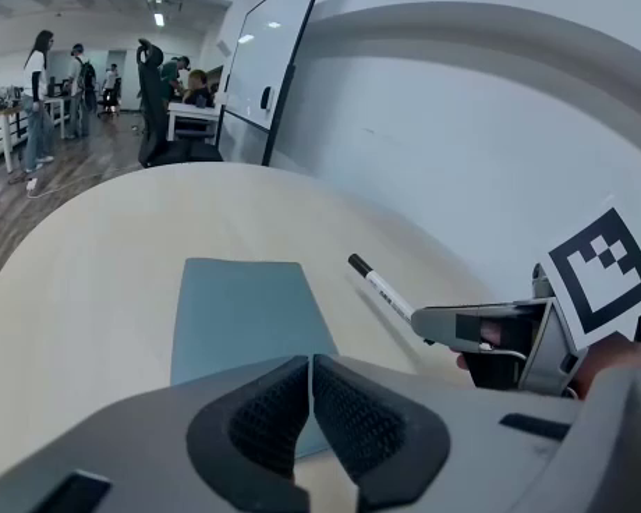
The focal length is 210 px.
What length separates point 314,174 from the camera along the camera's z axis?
3.949 ft

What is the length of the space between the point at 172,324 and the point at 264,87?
1231 millimetres

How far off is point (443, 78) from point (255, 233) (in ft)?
2.81

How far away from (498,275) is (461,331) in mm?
615

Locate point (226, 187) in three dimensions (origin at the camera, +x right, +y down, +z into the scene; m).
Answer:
(-0.226, -0.167, 0.467)

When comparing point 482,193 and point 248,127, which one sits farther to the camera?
point 248,127

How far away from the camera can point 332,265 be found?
13.78 inches

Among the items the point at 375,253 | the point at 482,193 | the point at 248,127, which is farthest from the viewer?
the point at 248,127

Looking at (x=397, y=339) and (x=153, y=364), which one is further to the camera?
(x=397, y=339)

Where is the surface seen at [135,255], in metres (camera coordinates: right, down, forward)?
(-0.241, 0.000, 0.221)

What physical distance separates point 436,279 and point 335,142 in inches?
35.62

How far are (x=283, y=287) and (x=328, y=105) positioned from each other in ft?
3.89

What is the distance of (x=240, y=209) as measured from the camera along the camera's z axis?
402 mm

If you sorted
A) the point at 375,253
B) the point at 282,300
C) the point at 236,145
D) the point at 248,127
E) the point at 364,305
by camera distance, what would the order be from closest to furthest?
the point at 282,300 → the point at 364,305 → the point at 375,253 → the point at 248,127 → the point at 236,145

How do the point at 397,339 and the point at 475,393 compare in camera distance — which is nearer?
the point at 475,393

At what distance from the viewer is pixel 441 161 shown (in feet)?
2.15

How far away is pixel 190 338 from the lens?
0.543 ft

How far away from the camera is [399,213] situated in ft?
2.58

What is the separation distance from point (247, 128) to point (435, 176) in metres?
2.01

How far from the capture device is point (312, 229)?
43.3 centimetres

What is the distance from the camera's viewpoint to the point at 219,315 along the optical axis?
195 mm

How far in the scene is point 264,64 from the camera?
0.91 m

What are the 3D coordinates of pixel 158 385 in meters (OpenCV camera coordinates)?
(-0.133, 0.108, 0.131)
